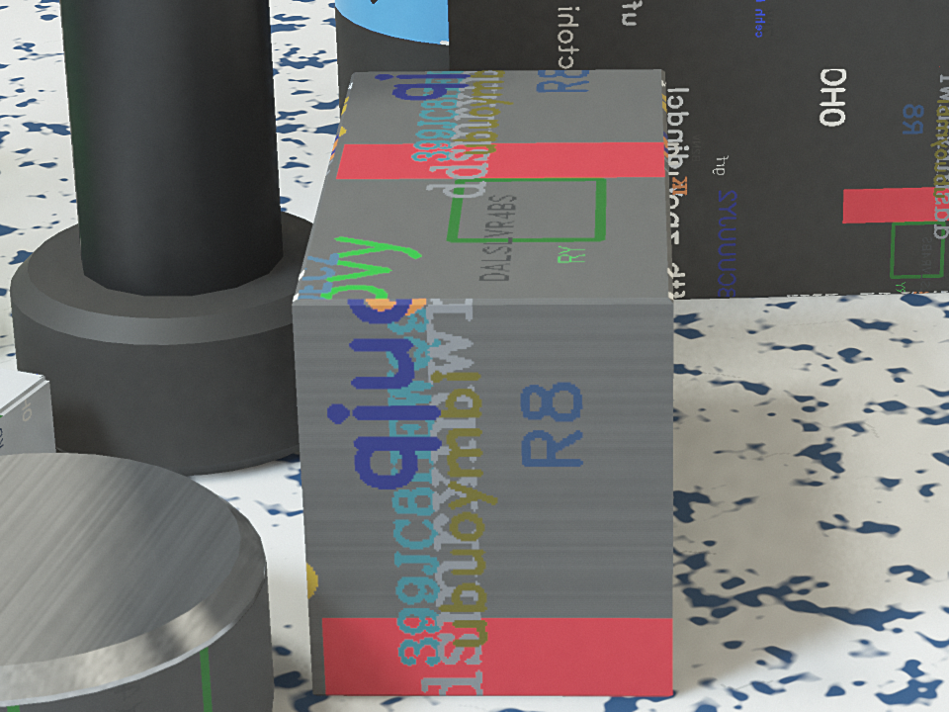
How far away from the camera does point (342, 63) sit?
76.6 cm

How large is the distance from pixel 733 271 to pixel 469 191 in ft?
0.507

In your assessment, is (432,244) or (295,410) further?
(295,410)

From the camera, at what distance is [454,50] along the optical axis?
0.662 meters

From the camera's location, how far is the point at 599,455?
50.6cm

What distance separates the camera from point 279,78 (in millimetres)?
838

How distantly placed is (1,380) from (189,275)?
0.142ft

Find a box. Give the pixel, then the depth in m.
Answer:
(490, 388), 0.502 m

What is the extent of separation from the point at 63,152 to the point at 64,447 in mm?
191

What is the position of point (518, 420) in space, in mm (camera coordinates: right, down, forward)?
(7, 11, 504)

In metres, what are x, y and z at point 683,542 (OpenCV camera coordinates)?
(0.040, 0.036, 0.578)

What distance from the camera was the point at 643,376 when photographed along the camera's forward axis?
49.9 cm

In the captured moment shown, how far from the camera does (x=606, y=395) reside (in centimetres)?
50.1

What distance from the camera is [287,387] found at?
1.989 feet

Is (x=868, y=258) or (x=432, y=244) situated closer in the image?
(x=432, y=244)

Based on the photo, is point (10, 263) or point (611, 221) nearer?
point (611, 221)

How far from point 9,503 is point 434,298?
0.086 m

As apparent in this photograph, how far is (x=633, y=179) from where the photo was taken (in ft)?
1.787
